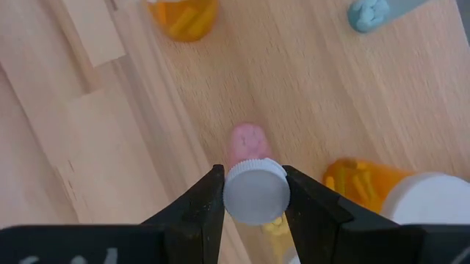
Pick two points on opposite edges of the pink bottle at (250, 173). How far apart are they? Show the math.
Real span ≈ 2.1 cm
Edge pixels: (229, 171), (285, 178)
Span in pixels = √((285 − 229)² + (178 − 171)²) = 56 px
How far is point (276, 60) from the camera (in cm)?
15.0
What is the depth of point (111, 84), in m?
0.283
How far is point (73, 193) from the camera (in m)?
0.288
